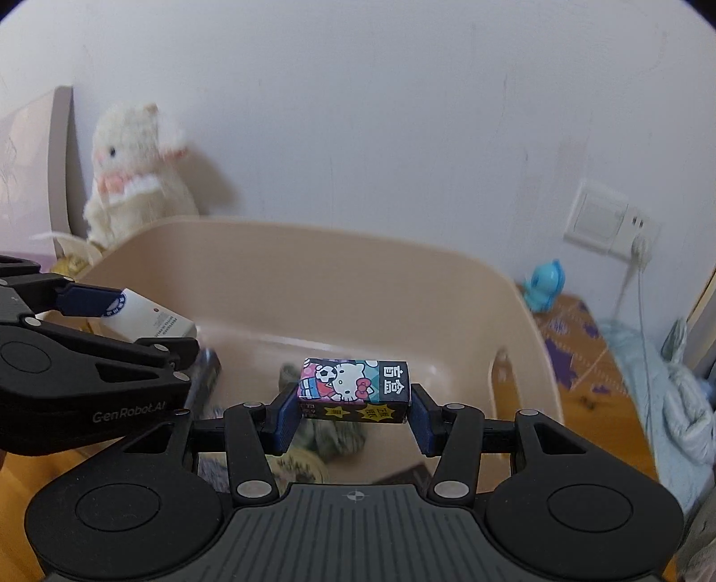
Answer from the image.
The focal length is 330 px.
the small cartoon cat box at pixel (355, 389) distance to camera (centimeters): 13.0
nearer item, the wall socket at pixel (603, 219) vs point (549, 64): point (549, 64)
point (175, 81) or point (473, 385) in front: point (473, 385)
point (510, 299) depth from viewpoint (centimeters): 20.5
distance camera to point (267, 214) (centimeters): 43.1
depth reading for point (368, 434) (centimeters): 23.8
